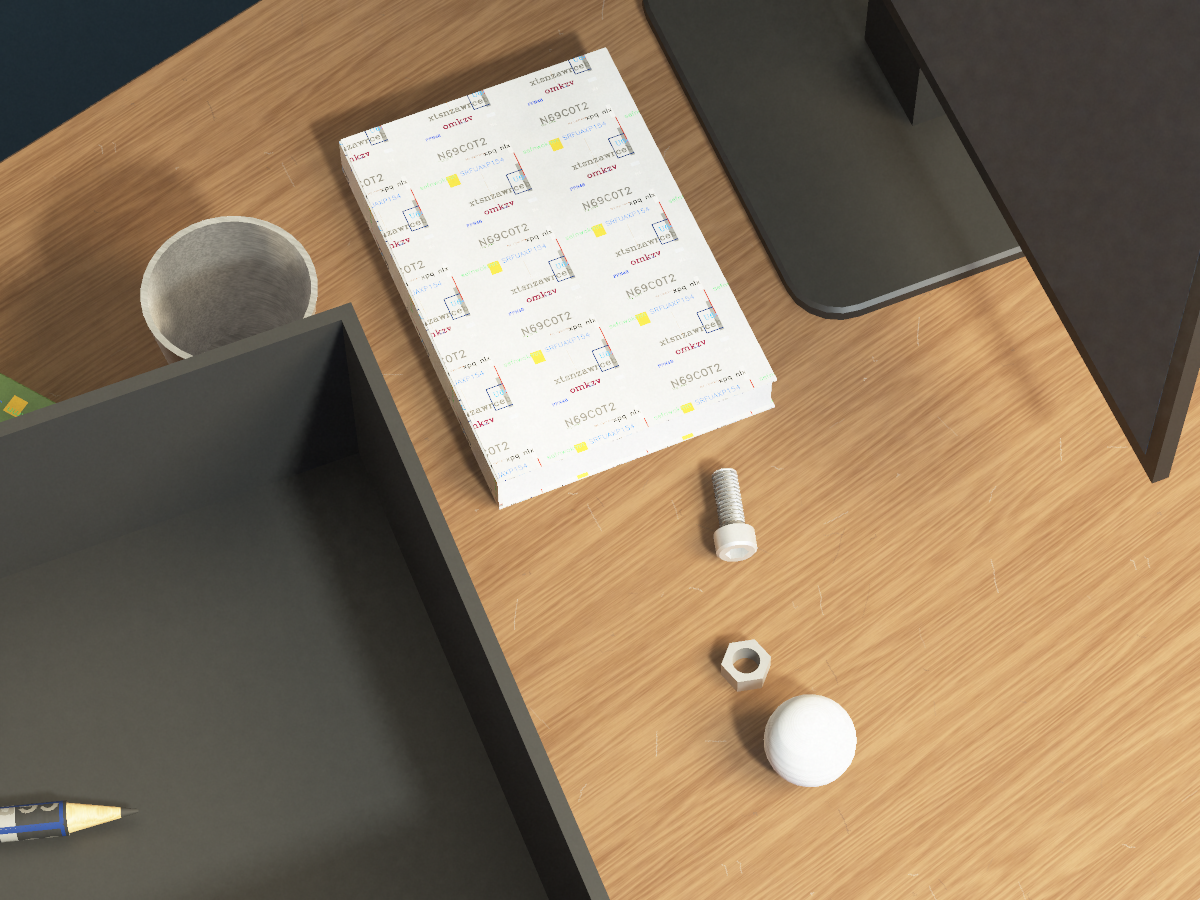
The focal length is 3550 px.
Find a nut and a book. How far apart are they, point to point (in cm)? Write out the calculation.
Nut: at (745, 678), depth ≈ 155.1 cm
Book: at (556, 277), depth ≈ 163.4 cm
Offset across the image ≈ 19.8 cm
Depth offset = 163.4 − 155.1 = 8.3 cm
Total distance = √(offset across the image² + depth offset²) = √(19.8² + 8.3²) = 21.5 cm
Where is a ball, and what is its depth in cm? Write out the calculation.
Pixel: (810, 740)
Opposite edges: (777, 707), (842, 772)
Span in pixels = √((842 − 777)² + (772 − 707)²) = 92 px
Real span ≈ 3.9 cm
Distance = focal length × real span ÷ span in pixels = 3550 × 3.9 ÷ 92 = 150.5 cm
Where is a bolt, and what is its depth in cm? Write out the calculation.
Pixel: (731, 519)
Opposite edges: (722, 468), (738, 560)
Span in pixels = √((738 − 722)² + (560 − 468)²) = 93 px
Real span ≈ 4.2 cm
Distance = focal length × real span ÷ span in pixels = 3550 × 4.2 ÷ 93 = 160.3 cm
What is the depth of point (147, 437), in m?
1.532
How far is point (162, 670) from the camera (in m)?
1.562
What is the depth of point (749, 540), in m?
1.577
